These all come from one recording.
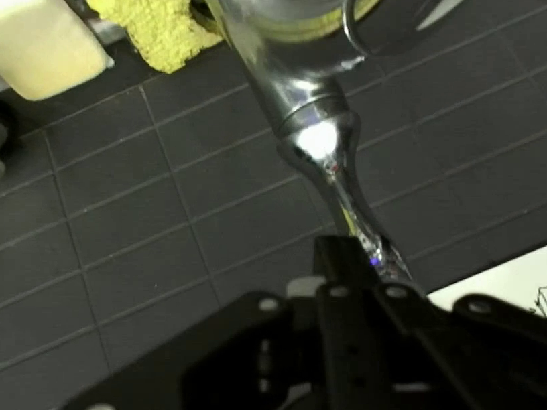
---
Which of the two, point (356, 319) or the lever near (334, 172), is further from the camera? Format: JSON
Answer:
{"answer": "lever near (334, 172)"}
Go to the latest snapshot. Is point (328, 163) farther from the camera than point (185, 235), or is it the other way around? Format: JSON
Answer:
{"answer": "point (185, 235)"}
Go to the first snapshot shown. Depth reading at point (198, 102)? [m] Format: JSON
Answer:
{"answer_m": 0.432}
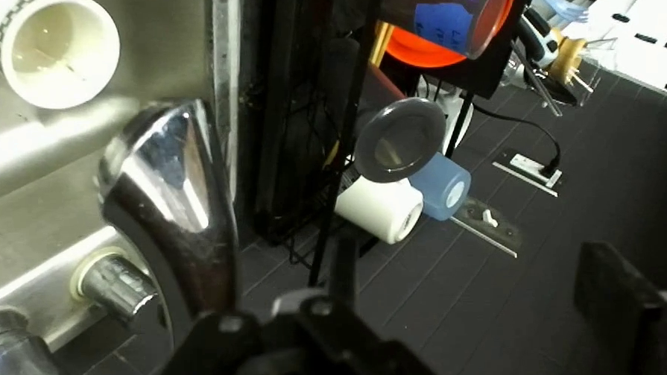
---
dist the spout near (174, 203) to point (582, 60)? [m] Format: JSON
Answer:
{"answer_m": 1.086}
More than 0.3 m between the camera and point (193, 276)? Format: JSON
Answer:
{"answer": false}
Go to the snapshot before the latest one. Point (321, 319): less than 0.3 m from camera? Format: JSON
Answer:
{"answer": true}
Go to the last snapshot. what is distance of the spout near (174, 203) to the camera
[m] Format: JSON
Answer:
{"answer_m": 0.210}
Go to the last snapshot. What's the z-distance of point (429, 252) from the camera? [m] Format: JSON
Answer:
{"answer_m": 0.689}
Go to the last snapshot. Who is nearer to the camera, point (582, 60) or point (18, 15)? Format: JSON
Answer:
{"answer": "point (18, 15)"}
